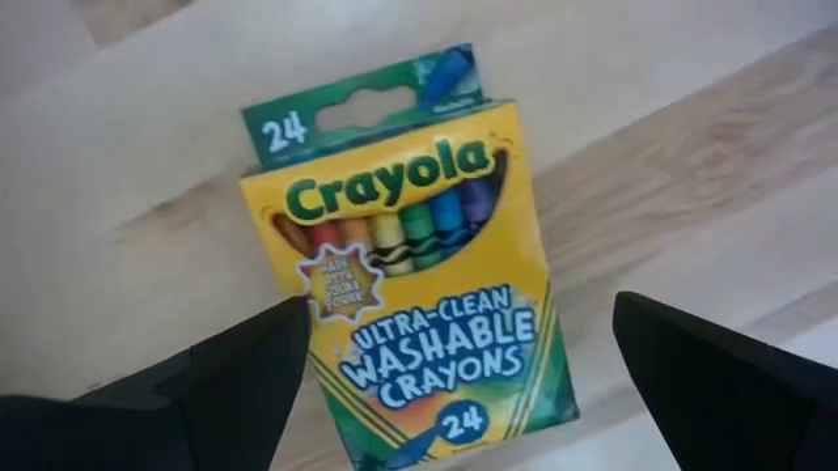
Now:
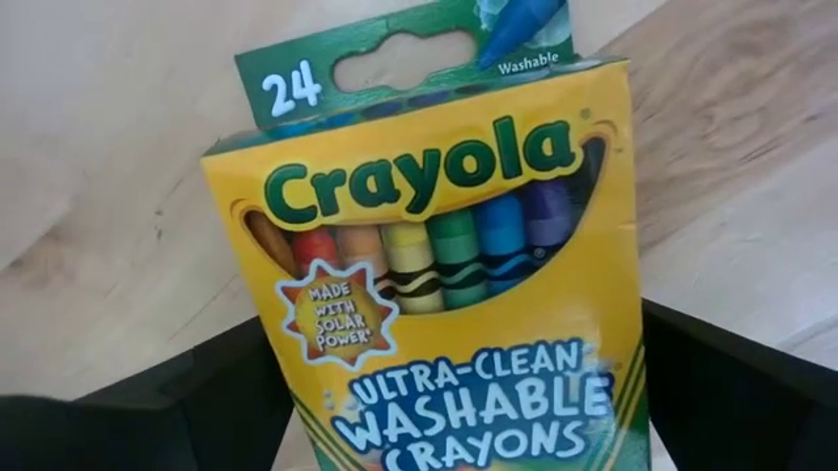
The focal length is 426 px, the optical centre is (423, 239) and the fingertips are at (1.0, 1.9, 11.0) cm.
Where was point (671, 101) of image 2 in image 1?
[674, 161]
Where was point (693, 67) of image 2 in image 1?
[687, 143]
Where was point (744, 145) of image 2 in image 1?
[712, 197]
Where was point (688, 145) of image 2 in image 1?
[681, 192]
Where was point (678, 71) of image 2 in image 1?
[680, 143]
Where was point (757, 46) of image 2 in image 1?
[727, 136]
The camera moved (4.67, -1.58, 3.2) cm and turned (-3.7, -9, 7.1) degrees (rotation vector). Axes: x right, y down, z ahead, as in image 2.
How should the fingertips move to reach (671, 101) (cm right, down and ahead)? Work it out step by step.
Same point in image 1: (674, 161)
Lens distortion: small
Without the rotation = (674, 161) rotated by (3.7, 9, -7.1) degrees = (764, 82)
Disparity in x = 764 - 671 = 93 px
Pixels from centre = 764 - 423 = 341 px
Depth = (focal length × move right - pixels from centre × move ahead) / disparity = (426 × 4.67 - 341 × 3.2) / 93 = (1989.42 - 1091.2) / 93 = 898.22 / 93 = 9.7 cm
Right of the camera = (x - centre x) × depth / focal length = (671 - 423) × 9.7 / 426 = 5.6 cm
Down from the camera = (y - centre y) × depth / focal length = (101 - 239) × 9.7 / 426 = -3.1 cm
From the fingertips = (right, down, depth) - fingertips = (5.6, -3.1, 9.7) - (1.0, 1.9, 11.0) = (4.6, -5.0, -1.3) cm
Is that point where the fingertips would close? no
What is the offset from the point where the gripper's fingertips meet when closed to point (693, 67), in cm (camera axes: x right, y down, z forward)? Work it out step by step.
Same point in image 1: (687, 143)
Lens distortion: small
Without the rotation = (687, 143) rotated by (3.7, 9, -7.1) degrees = (779, 59)
Disparity in x = 779 - 693 = 86 px
Pixels from centre = 779 - 423 = 356 px
Depth = (focal length × move right - pixels from centre × move ahead) / disparity = (426 × 4.67 - 356 × 3.2) / 86 = (1989.42 - 1139.2) / 86 = 850.22 / 86 = 9.9 cm
Right of the camera ≈ 6.4 cm
Down from the camera ≈ -4.1 cm
From the fingertips = (right, down, depth) - fingertips = (6.4, -4.1, 9.9) - (1.0, 1.9, 11.0) = (5.4, -6.0, -1.1) cm
Is that point where the fingertips would close? no
